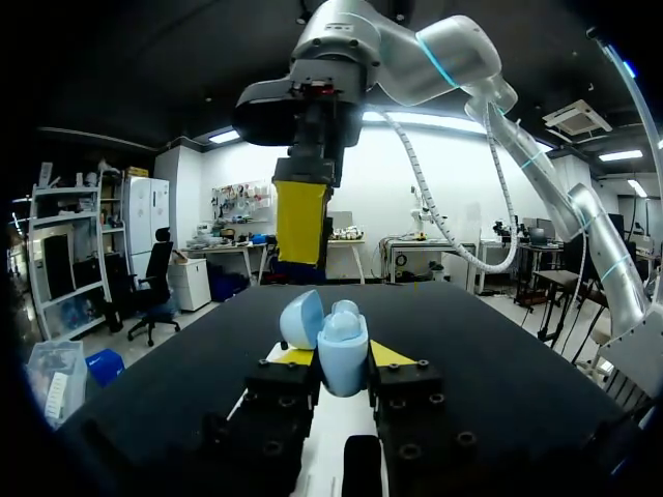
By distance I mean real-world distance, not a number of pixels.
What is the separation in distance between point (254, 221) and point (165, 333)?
2.118m

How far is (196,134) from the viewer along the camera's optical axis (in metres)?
2.539

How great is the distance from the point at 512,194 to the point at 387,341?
3908 millimetres

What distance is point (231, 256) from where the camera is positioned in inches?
119.35

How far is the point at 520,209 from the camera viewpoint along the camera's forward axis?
9.275ft

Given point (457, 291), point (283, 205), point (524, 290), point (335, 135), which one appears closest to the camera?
point (283, 205)

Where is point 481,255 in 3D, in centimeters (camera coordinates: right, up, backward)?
(189.9, 7.6, -267.8)

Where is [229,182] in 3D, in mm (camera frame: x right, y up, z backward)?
(-1951, 1295, -3099)

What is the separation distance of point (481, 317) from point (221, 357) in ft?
1.663

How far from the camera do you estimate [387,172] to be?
297.9 centimetres

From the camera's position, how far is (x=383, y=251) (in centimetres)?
267.8

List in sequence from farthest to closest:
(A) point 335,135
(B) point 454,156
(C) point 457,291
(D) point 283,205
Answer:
(B) point 454,156, (C) point 457,291, (A) point 335,135, (D) point 283,205

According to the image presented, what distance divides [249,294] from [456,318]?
567mm

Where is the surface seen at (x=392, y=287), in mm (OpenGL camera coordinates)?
(138, -82, -657)

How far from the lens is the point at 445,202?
2946 millimetres

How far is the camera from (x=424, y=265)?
3.053 m

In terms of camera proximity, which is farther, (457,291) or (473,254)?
(473,254)

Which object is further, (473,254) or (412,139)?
(412,139)

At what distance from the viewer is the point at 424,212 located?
2519mm

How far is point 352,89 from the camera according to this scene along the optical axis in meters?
0.125

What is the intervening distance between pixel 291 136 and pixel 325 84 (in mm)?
72

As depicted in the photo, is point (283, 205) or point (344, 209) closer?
point (283, 205)

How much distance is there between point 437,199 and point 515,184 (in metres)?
1.643
